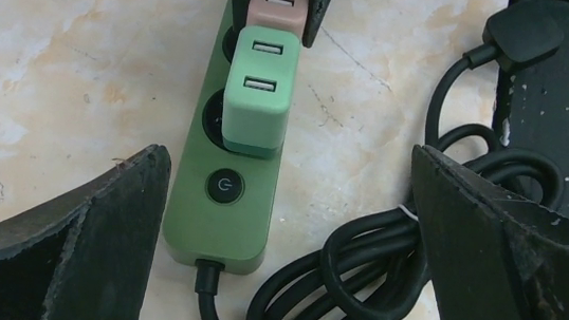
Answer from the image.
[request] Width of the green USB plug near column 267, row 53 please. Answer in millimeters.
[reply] 25 millimeters.
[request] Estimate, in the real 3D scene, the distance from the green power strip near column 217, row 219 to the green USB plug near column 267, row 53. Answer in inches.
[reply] 2.9 inches.
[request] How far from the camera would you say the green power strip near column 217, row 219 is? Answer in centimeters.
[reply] 19.7 centimeters.
